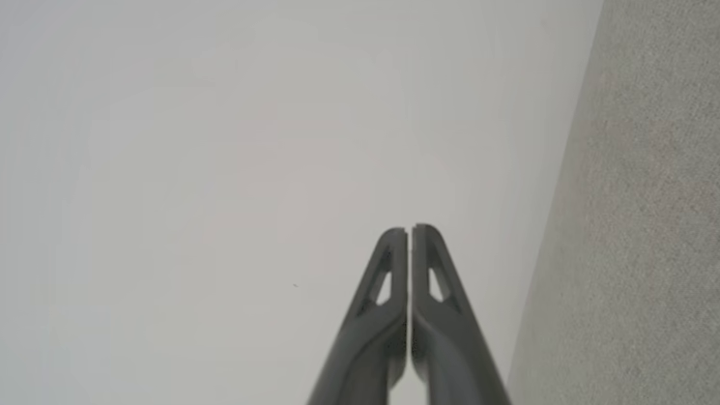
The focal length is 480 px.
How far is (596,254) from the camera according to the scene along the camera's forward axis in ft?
1.06

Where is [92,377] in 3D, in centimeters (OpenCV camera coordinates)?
(-37.7, 24.6, 73.1)

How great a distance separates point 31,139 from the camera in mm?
555

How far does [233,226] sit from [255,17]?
255 millimetres

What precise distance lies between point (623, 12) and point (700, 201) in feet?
0.50

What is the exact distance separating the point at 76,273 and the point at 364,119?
16.56 inches

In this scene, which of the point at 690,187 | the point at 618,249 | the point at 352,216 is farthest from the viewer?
the point at 352,216

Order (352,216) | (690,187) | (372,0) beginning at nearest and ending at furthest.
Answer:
(690,187)
(372,0)
(352,216)

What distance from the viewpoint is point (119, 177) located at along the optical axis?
22.80 inches

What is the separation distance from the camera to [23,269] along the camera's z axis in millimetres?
642

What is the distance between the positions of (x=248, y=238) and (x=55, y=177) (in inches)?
9.02

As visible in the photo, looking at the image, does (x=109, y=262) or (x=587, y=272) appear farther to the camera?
(x=109, y=262)

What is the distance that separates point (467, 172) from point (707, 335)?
375mm

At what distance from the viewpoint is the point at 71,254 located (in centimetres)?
63.2

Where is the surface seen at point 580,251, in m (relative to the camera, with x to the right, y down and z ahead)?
(0.168, 0.038, 0.358)

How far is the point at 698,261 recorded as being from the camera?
0.21 metres

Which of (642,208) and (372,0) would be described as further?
(372,0)

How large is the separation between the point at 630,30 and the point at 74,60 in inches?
20.52

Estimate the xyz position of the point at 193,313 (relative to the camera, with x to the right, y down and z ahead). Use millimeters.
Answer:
(-220, 147, 677)

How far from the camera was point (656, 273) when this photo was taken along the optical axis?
0.24 metres

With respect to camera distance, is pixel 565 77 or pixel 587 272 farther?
pixel 565 77

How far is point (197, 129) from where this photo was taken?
55.0 cm

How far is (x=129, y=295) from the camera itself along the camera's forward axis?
2.171 ft
